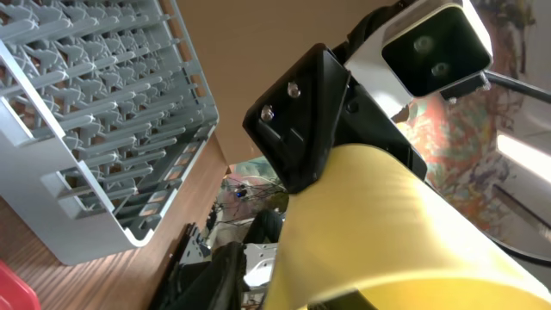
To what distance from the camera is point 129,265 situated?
440mm

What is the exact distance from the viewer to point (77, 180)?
0.302 m

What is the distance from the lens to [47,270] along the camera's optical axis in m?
0.322

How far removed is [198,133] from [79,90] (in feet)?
0.840

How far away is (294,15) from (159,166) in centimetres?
51.6

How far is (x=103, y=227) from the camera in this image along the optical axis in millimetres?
314

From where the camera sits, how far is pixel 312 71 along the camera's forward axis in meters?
0.143

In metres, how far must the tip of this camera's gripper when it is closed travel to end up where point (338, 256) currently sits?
0.028

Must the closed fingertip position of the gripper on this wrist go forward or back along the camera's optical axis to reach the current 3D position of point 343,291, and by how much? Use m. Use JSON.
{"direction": "back", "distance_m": 0.034}

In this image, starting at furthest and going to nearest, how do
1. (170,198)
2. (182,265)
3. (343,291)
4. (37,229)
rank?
(182,265) → (170,198) → (37,229) → (343,291)

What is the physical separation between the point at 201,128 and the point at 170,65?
0.178m

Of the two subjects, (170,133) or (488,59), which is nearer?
(488,59)

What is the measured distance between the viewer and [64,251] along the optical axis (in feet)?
1.080

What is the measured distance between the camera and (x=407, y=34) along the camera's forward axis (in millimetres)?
149

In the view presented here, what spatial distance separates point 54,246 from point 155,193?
0.131 m

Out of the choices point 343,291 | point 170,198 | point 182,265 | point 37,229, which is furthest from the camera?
point 182,265

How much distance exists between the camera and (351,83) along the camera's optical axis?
16.3cm

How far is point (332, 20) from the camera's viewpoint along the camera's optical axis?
0.725 meters

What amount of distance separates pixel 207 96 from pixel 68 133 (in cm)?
38.2

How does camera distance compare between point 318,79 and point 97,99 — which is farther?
point 97,99

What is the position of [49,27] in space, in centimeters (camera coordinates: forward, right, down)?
(36.6, -30.0, -17.0)

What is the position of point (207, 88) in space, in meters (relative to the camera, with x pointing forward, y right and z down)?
(0.731, -0.181, -0.178)

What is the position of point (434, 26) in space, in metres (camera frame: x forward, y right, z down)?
(0.140, 0.080, -0.066)

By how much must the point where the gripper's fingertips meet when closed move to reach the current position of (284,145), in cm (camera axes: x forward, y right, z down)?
(4.5, 0.5, -3.9)

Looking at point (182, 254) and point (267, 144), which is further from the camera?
point (182, 254)

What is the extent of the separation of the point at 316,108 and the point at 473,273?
3.65 inches

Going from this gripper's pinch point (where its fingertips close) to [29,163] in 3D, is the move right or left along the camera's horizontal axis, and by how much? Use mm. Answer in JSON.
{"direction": "left", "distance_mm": 248}
